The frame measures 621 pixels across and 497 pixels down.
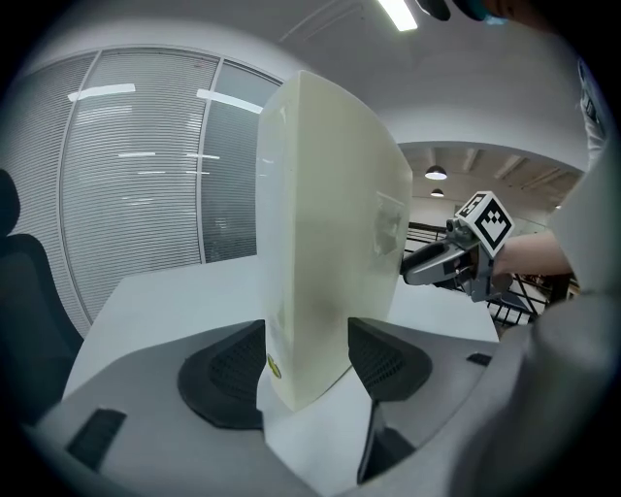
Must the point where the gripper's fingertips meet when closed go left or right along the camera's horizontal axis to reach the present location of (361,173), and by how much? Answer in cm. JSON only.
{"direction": "right", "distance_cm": 3.1}

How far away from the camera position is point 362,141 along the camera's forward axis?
9.4 centimetres

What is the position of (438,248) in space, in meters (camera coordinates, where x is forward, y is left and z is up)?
(0.229, -0.249, 0.002)

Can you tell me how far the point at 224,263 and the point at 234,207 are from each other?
0.626 m

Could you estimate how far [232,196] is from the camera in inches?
41.30

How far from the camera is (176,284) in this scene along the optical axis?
1.317 ft

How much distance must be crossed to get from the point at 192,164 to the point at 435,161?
4.429 m

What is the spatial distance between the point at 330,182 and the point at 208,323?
0.372 metres

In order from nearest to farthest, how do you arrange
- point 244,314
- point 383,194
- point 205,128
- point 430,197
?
point 383,194 → point 244,314 → point 205,128 → point 430,197

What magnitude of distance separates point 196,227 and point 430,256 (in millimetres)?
1246

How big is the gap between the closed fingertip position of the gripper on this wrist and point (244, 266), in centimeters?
59.7

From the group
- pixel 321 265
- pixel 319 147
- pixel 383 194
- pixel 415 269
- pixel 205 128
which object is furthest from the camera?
pixel 205 128

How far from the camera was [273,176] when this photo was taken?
7.5cm

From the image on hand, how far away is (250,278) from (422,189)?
18.859 feet

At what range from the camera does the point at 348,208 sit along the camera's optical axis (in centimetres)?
9.8

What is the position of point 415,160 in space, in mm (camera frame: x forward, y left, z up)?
(2729, -2545, 2112)

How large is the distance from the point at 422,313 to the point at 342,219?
43.5 cm

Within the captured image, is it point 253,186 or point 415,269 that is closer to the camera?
point 415,269

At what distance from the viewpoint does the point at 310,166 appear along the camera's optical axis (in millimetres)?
71

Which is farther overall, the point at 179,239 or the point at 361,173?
the point at 179,239

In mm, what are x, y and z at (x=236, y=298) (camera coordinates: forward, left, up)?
(386, 211, -144)

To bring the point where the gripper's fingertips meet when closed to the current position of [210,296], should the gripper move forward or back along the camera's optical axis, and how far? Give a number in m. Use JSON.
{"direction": "forward", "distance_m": 0.264}

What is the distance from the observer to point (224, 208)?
1028mm

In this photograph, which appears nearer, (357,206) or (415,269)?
(357,206)

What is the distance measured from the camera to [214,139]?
0.829 metres

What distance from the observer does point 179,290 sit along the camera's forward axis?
0.374m

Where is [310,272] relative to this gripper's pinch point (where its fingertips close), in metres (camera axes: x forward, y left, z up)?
(-0.023, 0.007, 0.039)
